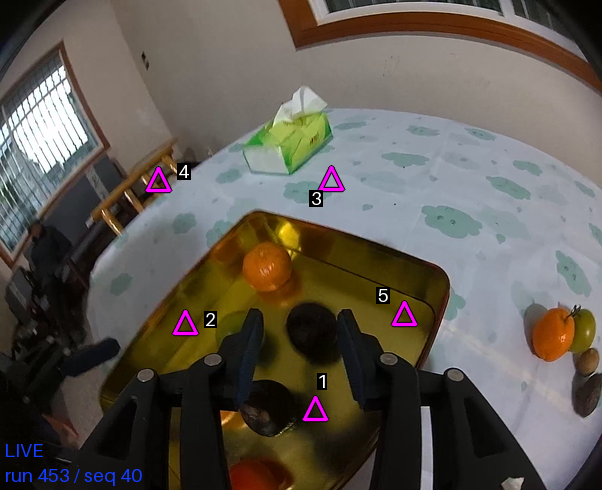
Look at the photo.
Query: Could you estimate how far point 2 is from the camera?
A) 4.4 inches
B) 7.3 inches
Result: B
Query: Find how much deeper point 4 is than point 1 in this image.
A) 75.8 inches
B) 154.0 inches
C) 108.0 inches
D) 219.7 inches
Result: A
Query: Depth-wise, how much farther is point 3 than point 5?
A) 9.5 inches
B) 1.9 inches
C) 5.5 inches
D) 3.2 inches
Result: C
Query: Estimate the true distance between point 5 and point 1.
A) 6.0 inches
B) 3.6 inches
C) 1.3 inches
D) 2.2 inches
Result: B
